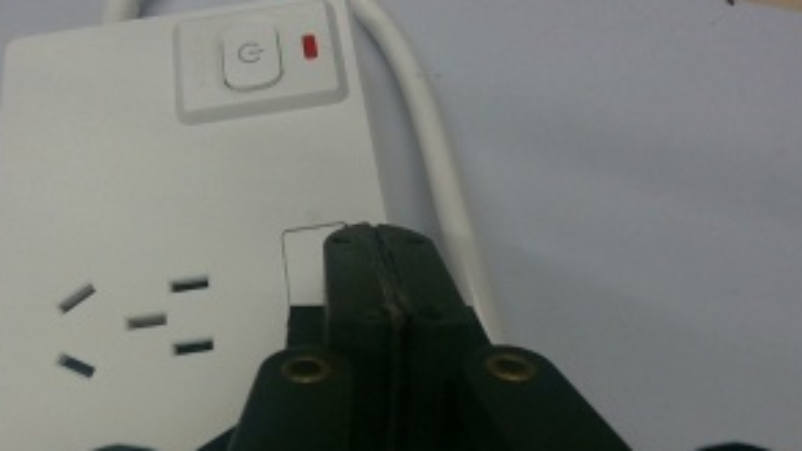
Could the gripper sweep through the whole left half of the photo and hit the power switch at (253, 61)? yes
With y growing downward, would a filter keeping objects whose y is greater than the y of the power strip keep the power switch? no
With sorted(objs, key=lambda o: -o.x), would the power switch appear before or after a detection at the image's centre column? after
Sliding a ruler held flat across the picture from its top edge downward, which of the power switch or the power strip does the ruler reach first? the power switch
